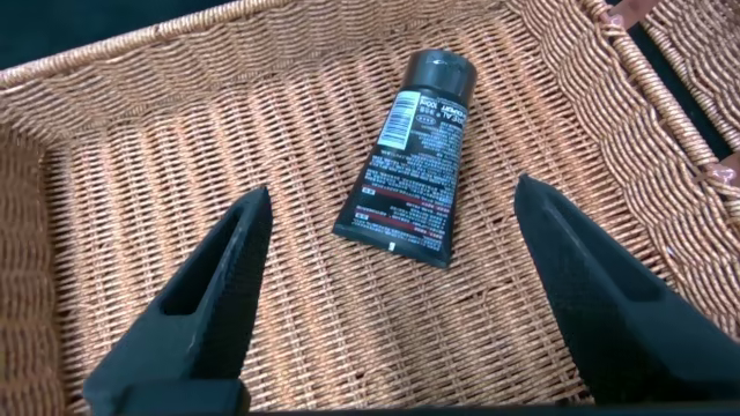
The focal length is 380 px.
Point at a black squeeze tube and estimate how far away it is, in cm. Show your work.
Pixel: (397, 214)
Opposite edges: (389, 250), (452, 53)
Span in the image = sqrt((452 - 389)^2 + (250 - 53)^2) = 207 px
True span ≈ 13.2 cm
Depth = focal length * true span / span in the image = 380 * 13.2 / 207 = 24.2 cm
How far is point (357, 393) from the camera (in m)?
0.23
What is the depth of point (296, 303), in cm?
24.3
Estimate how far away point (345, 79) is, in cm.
29.2
